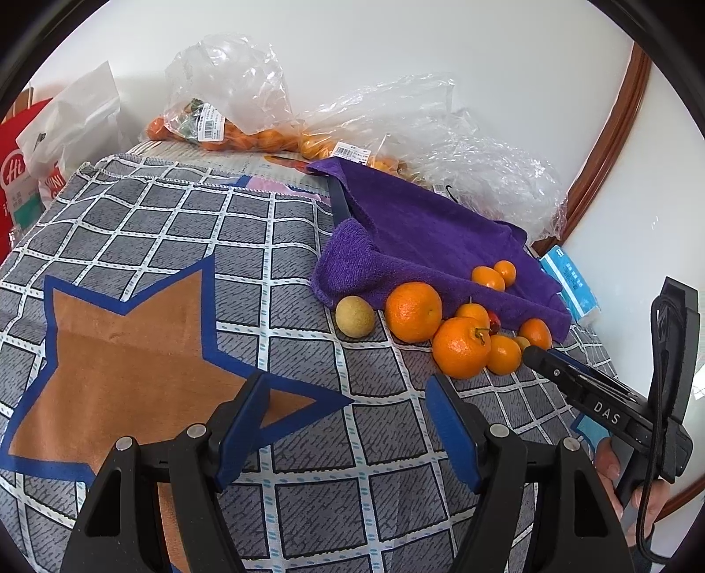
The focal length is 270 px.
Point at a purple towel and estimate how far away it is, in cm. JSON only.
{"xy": [405, 233], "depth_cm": 28.8}
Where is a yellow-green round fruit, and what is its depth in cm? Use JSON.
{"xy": [353, 313], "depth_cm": 15.8}
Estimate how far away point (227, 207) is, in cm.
20.5
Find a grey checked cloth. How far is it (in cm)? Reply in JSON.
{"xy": [358, 492], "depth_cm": 9.8}
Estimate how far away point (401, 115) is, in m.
0.354
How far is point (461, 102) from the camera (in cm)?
38.0
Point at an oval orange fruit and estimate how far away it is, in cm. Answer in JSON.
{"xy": [412, 307], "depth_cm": 16.4}
